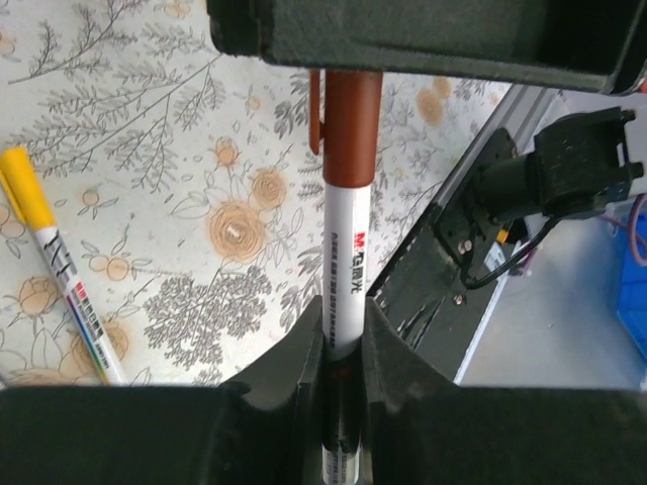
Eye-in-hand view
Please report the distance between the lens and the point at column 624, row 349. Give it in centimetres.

Around 63.9 centimetres.

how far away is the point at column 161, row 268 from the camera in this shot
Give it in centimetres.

26.4 centimetres.

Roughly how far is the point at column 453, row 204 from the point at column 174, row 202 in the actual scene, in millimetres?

Somewhere around 268 millimetres.

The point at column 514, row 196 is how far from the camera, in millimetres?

About 418 millimetres.

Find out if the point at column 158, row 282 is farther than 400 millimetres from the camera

No.

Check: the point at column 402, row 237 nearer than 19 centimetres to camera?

No.

